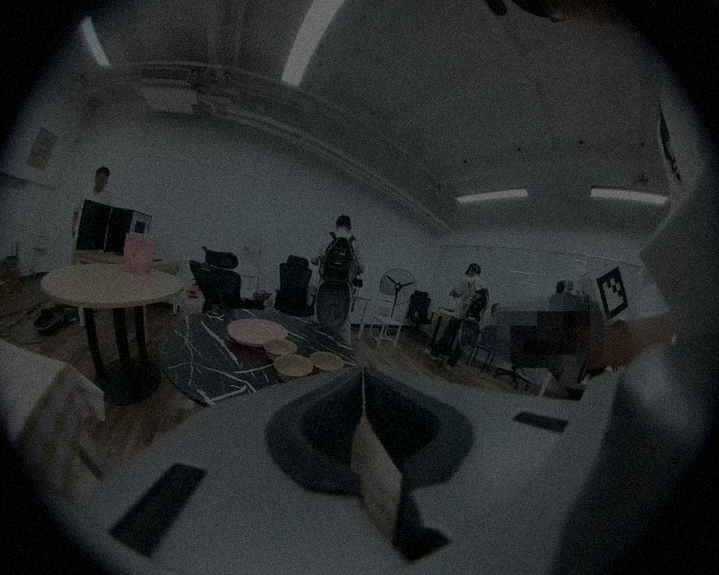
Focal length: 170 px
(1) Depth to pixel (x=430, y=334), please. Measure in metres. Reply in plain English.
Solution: Close to 3.71 metres.
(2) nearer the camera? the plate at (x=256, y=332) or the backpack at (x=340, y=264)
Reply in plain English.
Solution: The plate is closer to the camera.
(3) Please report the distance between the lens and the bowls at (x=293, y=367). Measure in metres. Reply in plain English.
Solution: I'd estimate 0.50 metres.
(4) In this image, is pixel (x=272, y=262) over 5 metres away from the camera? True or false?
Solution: False.
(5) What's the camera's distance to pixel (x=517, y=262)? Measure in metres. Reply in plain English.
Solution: Maybe 2.61 metres.
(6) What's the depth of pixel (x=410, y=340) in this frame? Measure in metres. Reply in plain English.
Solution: Pixel (x=410, y=340) sits about 3.30 metres away.
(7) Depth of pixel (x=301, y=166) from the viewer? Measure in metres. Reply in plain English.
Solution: Somewhere near 2.30 metres.
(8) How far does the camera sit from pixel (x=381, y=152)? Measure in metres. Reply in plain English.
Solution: Depth: 2.67 metres.
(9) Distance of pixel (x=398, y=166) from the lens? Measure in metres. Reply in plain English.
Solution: Looks like 2.92 metres.
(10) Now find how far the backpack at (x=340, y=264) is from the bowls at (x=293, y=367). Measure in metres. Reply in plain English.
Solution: That's roughly 1.24 metres.
